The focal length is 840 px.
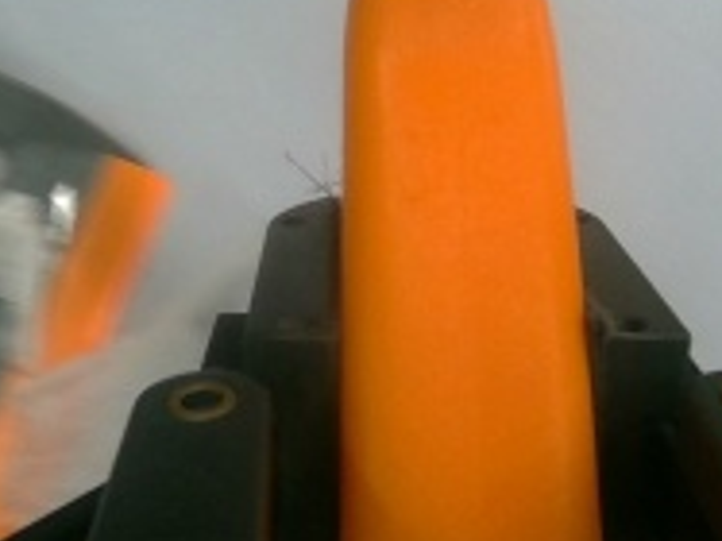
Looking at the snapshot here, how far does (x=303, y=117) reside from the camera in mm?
229

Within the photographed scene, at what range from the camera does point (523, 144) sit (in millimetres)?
83

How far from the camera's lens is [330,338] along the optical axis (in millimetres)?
80

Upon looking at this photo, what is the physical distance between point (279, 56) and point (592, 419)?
18.1 centimetres

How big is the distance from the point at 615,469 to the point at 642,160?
169 mm

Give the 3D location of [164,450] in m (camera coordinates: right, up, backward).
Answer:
(-0.016, -0.014, -0.067)

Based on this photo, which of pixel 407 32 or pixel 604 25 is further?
pixel 604 25

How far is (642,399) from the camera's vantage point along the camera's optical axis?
0.079 m

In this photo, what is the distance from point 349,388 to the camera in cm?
7.9

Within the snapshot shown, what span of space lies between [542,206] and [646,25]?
0.198m

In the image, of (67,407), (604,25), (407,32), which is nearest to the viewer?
(407,32)

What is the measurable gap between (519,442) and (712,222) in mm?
174

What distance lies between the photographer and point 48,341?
19.7 cm

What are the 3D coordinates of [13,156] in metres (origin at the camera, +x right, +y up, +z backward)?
(-0.091, 0.030, -0.217)

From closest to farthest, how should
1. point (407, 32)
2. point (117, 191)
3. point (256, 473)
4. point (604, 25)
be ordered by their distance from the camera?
point (256, 473)
point (407, 32)
point (117, 191)
point (604, 25)

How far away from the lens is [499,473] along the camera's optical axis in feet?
0.243

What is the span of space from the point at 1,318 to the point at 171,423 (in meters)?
0.145

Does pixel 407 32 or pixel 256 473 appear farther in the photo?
pixel 407 32

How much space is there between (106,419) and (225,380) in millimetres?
124

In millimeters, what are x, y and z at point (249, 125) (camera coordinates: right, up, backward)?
(-30, 40, -227)

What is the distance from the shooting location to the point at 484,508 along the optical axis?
7.3cm

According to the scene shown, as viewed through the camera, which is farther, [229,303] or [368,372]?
[229,303]

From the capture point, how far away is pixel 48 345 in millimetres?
196
